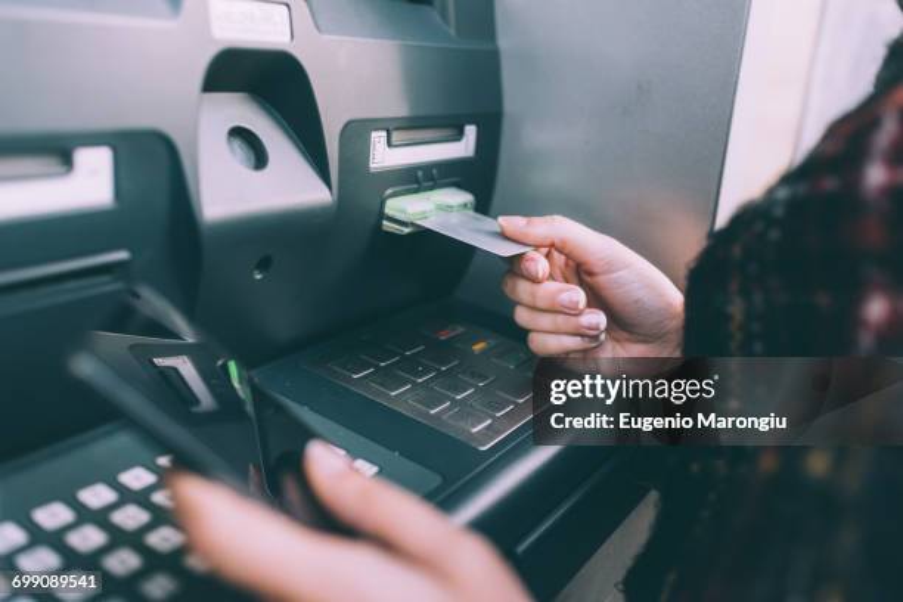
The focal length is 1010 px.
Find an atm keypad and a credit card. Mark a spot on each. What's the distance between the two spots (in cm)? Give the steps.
Atm keypad: at (437, 375), depth: about 49.6 cm
Credit card: at (474, 232), depth: about 49.5 cm
Offset across the image: about 7.2 cm
Depth offset = 49.6 - 49.5 = 0.1 cm
Straight-line distance = sqrt(offset across the image^2 + depth offset^2) = sqrt(7.2^2 + 0.1^2) = 7.2 cm
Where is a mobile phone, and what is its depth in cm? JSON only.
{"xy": [205, 415], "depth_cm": 38.7}
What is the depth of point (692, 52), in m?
0.51
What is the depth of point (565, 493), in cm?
46.1
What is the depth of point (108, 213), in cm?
38.3
